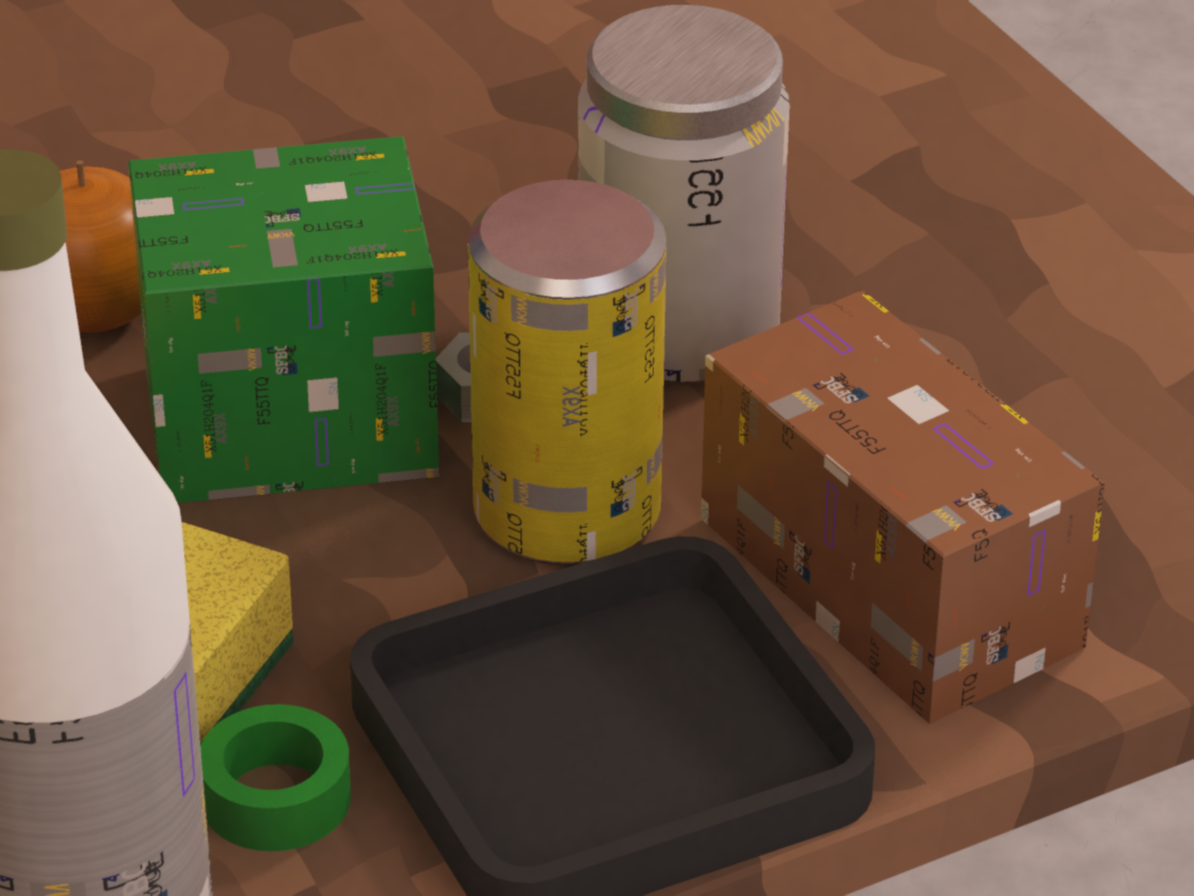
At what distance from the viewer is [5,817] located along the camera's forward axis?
3.422 ft

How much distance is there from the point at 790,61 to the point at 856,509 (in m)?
0.37

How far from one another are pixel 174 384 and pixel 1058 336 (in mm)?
339

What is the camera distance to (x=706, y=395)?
1.29m

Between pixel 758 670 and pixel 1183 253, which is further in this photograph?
pixel 1183 253

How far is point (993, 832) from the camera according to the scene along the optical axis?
123.7cm

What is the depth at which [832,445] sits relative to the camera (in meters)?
1.24

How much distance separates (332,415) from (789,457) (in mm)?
169

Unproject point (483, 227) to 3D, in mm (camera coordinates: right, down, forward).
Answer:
(-38, -73, 1250)

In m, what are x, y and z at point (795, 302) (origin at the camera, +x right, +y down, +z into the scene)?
(0.075, -0.055, 1.425)

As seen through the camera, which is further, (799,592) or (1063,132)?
(1063,132)

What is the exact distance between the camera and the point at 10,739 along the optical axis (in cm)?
102.3

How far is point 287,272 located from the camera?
1279 mm

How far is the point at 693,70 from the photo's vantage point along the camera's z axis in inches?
52.11

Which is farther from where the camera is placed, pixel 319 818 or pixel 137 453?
pixel 319 818

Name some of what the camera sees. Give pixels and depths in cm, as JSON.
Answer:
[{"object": "box", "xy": [287, 319], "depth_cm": 128.6}, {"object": "tray", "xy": [611, 726], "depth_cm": 123.4}]

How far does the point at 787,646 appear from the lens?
1239mm

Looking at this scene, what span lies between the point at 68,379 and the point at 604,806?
295mm
